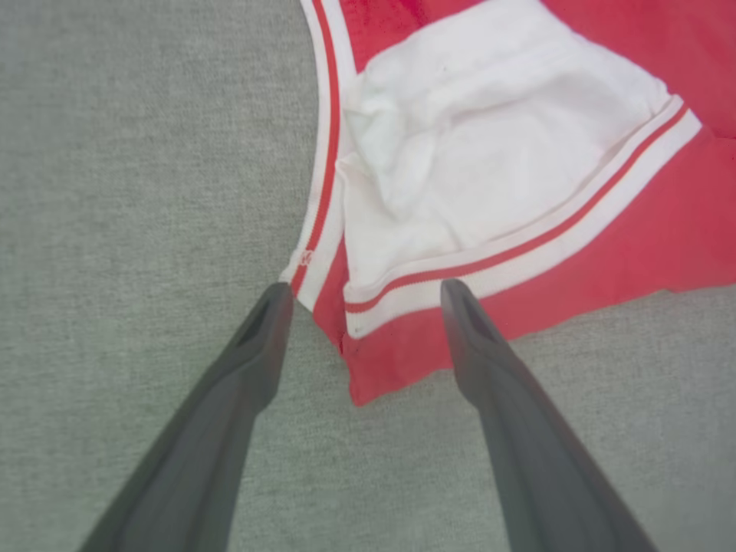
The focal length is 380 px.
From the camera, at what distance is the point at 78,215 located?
0.14 m

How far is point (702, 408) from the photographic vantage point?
16.3 cm

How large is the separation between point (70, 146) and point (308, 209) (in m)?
0.09

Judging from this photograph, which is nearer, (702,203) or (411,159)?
(411,159)

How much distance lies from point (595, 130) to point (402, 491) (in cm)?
15.8

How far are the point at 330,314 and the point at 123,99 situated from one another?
11.3cm

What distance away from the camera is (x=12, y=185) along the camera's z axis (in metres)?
0.14

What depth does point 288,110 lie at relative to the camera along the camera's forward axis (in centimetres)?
14.7

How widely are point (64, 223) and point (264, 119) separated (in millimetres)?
81

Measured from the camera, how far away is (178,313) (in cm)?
13.6

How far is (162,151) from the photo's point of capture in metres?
0.14

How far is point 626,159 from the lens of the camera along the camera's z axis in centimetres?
13.9

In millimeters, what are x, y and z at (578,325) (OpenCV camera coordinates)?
(88, 20, 154)

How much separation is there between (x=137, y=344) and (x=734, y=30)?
0.990 feet

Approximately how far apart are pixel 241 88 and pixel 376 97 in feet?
0.20

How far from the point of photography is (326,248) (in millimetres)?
138

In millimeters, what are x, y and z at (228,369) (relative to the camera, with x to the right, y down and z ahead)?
(-28, 19, 78)

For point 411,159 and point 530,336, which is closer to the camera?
point 411,159

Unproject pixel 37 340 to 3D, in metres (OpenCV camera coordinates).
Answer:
(-0.114, 0.022, 0.132)

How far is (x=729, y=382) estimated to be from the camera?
6.46 inches
